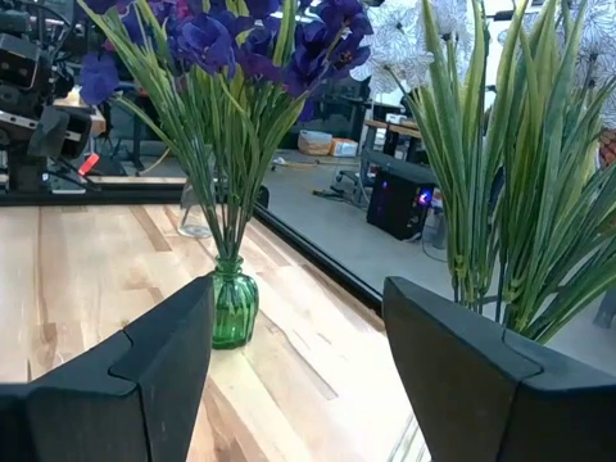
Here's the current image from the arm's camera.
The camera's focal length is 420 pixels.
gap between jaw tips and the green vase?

Approx. 10.8 in

